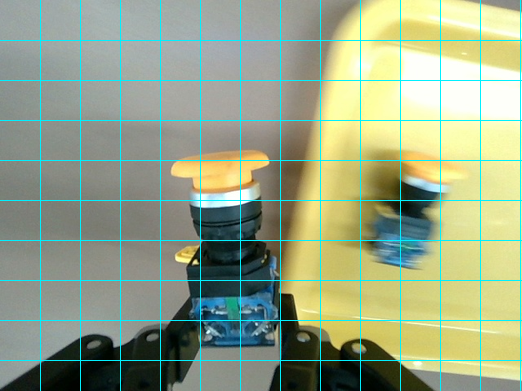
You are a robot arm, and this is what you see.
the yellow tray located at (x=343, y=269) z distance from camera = 0.259 m.
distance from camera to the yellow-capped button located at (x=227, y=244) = 0.124 m.
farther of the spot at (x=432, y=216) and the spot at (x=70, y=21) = The spot at (x=432, y=216).
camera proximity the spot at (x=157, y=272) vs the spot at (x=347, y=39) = The spot at (x=347, y=39).
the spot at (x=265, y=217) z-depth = 0.239 m.
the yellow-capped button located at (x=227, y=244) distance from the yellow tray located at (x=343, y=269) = 0.162 m.
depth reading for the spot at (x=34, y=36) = 0.193 m.
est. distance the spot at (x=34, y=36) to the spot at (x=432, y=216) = 0.301 m.
